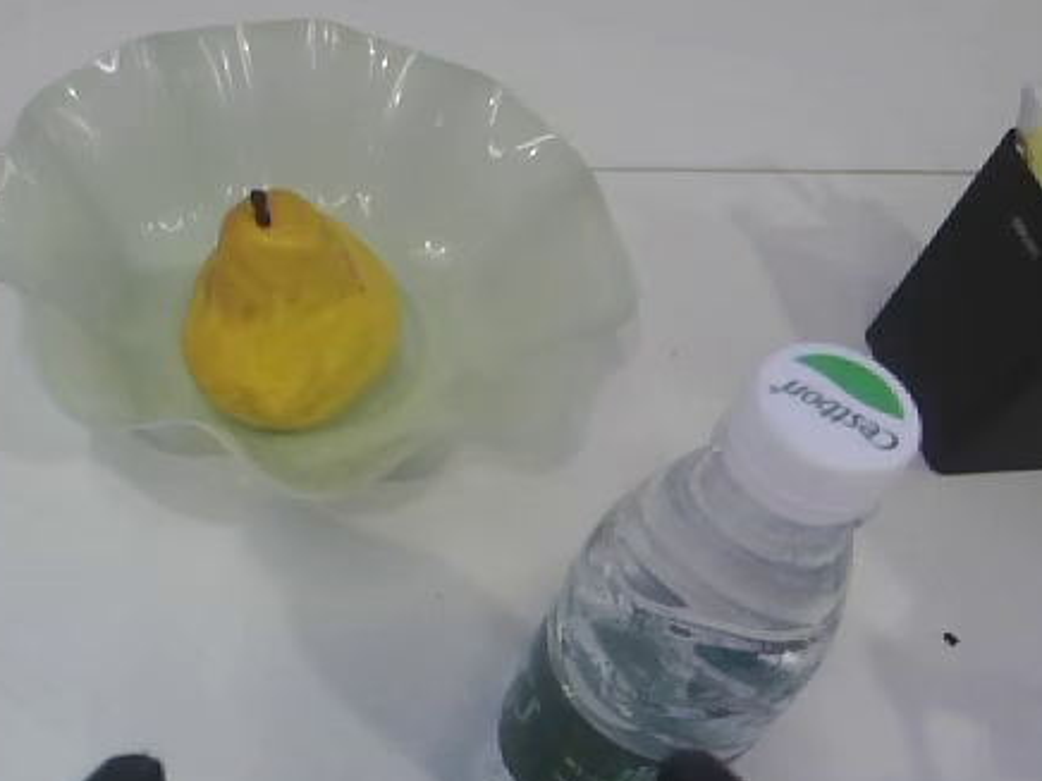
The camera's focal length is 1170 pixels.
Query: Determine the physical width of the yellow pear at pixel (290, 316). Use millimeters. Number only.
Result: 72
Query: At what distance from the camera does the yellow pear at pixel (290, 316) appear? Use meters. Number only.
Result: 0.361
